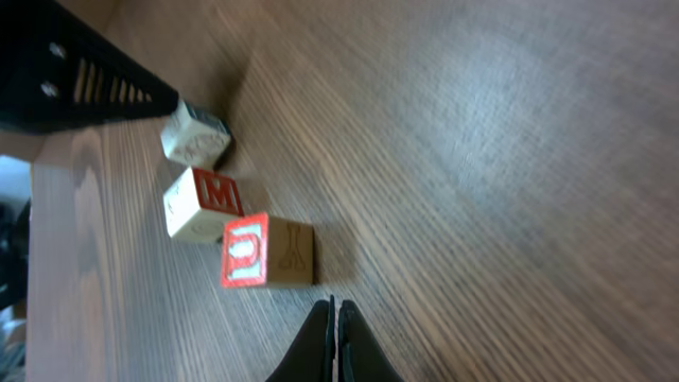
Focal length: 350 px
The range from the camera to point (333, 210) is 16.4 cm.
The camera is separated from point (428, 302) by 12.8 cm.
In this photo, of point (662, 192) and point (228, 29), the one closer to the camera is point (662, 192).
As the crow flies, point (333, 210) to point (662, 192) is 11.6 cm.
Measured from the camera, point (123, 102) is 19.8 cm away.
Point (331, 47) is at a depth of 19.1 cm.
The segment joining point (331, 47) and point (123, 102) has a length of 12.5 cm.
